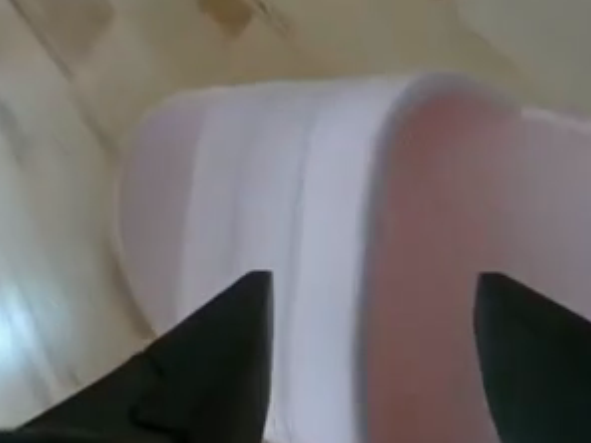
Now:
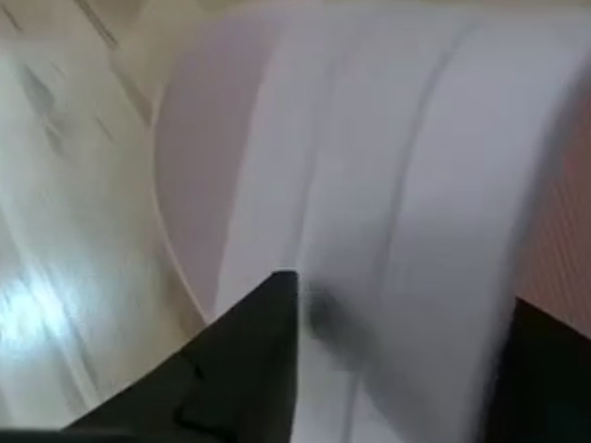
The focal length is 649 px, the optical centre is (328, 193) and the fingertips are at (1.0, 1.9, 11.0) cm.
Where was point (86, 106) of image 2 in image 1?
[46, 128]
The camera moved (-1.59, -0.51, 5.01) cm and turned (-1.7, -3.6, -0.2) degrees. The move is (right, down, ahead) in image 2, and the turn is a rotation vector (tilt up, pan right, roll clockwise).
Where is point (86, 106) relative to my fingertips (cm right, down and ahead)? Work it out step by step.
Match in image 1: (46, 128)
Lens distortion: small
Without the rotation = (46, 128) rotated by (1.7, 3.6, 0.2) degrees = (93, 109)
Disparity in x = 93 - 86 = 7 px, too small to triangulate
Depth ≈ 25.2 cm
Right of the camera = (x - centre x) · depth / focal length = (86 - 328) · 25.2 / 649 = -9.4 cm
Down from the camera = (y - centre y) · depth / focal length = (106 - 193) · 25.2 / 649 = -3.4 cm
From the fingertips = (right, down, depth) - fingertips = (-9.4, -3.4, 25.2) - (1.0, 1.9, 11.0) = (-10.4, -5.3, 14.2) cm
Is that point where the fingertips would close? no
